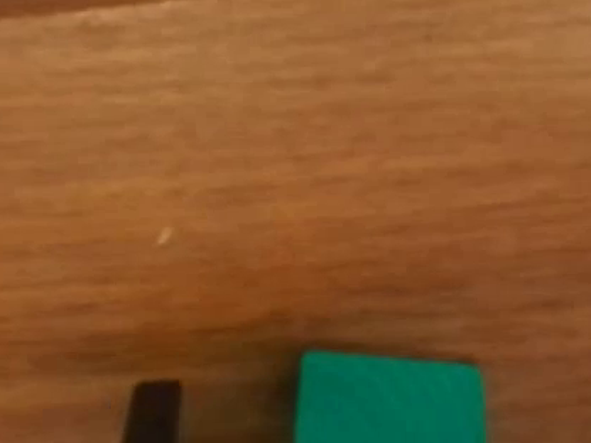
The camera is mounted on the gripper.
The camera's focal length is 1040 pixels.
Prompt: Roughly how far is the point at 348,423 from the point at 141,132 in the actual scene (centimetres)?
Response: 5.4 cm.

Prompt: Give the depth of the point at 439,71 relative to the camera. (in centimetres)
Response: 15.8 cm.

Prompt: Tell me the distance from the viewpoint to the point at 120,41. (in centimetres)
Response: 15.9 cm.

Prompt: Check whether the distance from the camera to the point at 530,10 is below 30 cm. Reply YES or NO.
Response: YES.

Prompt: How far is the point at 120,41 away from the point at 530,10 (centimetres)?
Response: 6.1 cm.

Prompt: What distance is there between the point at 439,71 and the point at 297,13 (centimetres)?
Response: 2.3 cm.

